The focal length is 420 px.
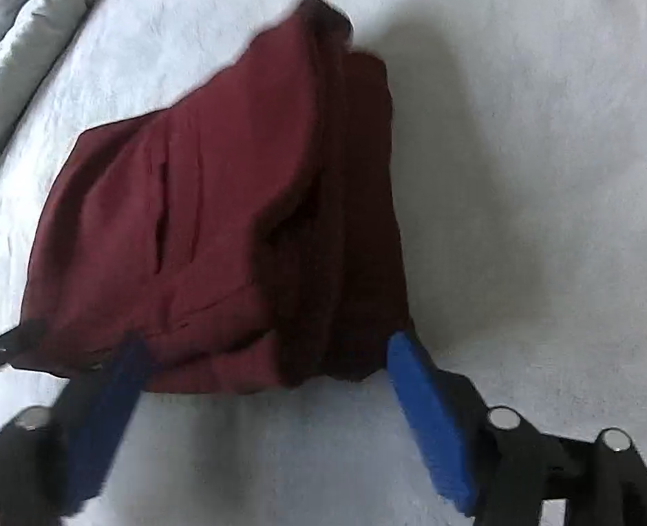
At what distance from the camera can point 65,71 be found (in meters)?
0.589

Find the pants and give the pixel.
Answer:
(239, 219)

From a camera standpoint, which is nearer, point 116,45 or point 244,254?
point 244,254

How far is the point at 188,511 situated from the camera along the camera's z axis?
0.712ft

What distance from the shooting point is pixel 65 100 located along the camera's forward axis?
1.762 feet

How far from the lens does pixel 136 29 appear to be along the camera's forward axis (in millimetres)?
475

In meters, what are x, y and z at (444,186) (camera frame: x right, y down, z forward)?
(0.057, -0.034, 0.190)

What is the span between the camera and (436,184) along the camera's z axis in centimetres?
19.2

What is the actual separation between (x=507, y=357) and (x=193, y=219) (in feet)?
0.502

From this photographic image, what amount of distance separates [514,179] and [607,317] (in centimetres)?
7.3

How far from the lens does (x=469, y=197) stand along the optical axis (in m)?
0.182

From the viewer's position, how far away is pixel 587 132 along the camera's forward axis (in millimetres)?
158

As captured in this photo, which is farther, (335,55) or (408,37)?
(408,37)

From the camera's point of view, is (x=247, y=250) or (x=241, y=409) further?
(x=241, y=409)

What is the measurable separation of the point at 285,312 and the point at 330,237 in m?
0.032

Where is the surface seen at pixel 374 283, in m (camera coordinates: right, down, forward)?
(0.020, 0.008, 0.163)

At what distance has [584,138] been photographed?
0.159 meters

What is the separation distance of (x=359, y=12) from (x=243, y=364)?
239 mm
